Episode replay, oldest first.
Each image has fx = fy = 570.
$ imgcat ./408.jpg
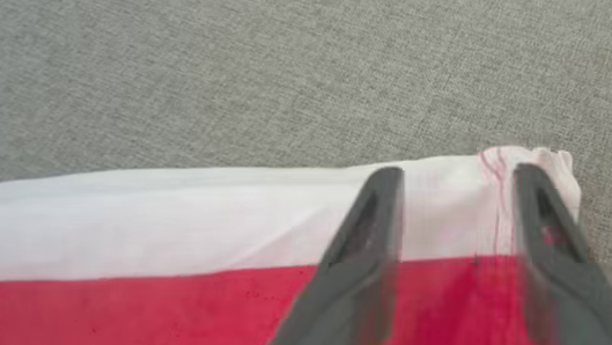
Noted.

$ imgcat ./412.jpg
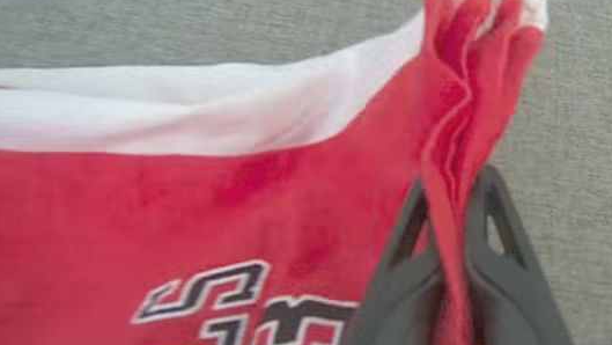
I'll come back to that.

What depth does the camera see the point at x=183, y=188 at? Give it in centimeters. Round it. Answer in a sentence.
The distance between the lens and the point at x=183, y=188 is 16 cm.
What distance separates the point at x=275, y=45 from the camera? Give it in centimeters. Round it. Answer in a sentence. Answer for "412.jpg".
From the look of it, the point at x=275, y=45 is 18 cm from the camera.
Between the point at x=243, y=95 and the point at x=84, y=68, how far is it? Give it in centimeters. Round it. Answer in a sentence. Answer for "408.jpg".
Taking depth into account, the point at x=84, y=68 and the point at x=243, y=95 are 6 cm apart.
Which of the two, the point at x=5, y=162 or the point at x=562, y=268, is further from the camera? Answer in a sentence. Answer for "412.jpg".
Depth comparison of the point at x=5, y=162 and the point at x=562, y=268: the farther is the point at x=5, y=162.
